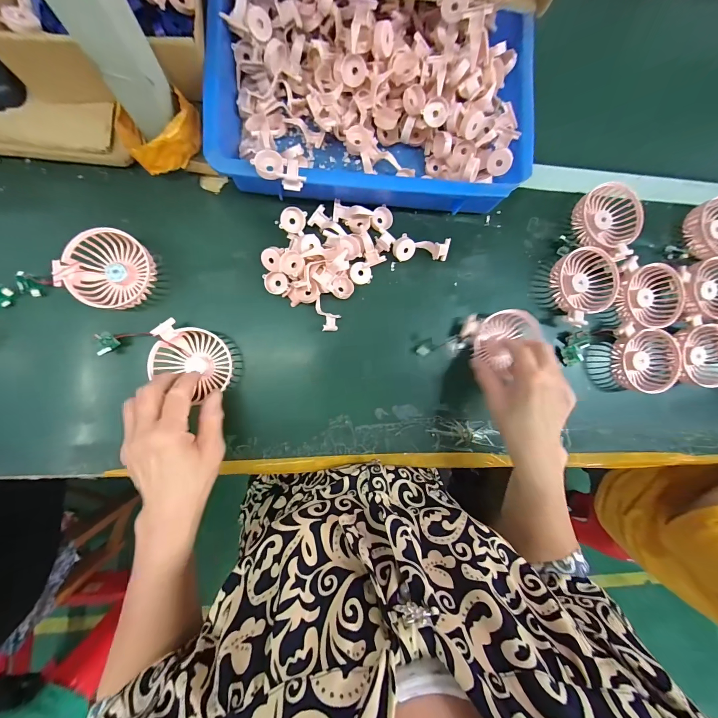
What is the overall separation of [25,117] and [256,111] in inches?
9.89

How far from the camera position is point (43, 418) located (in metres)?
0.527

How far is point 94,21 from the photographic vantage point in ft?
0.799

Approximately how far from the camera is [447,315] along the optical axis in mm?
430

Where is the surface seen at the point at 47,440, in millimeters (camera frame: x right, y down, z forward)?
(-530, 139, 530)

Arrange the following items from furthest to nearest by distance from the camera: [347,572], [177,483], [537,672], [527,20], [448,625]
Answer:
1. [527,20]
2. [177,483]
3. [347,572]
4. [448,625]
5. [537,672]

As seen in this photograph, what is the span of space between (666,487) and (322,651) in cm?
70.7

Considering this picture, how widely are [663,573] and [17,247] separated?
3.723 ft

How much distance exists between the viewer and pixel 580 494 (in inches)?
46.62

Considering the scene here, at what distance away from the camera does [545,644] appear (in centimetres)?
21.1

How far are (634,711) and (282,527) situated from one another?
0.258 m

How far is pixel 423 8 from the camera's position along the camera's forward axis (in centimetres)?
37.9

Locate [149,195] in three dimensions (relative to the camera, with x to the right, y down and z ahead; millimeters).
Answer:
(-259, -202, 385)

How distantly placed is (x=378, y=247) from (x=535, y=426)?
0.911ft

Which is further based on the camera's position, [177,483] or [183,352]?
[183,352]

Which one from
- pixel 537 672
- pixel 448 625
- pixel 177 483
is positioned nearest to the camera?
pixel 537 672

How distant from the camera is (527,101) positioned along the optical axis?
1.219 ft

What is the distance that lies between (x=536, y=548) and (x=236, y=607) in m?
0.311

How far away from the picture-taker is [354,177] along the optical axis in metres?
0.404

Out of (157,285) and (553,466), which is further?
(157,285)

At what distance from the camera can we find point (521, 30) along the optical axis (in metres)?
0.378

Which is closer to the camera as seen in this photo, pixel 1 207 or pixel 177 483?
pixel 177 483

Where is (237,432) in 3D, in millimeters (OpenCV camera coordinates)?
(-167, 101, 427)
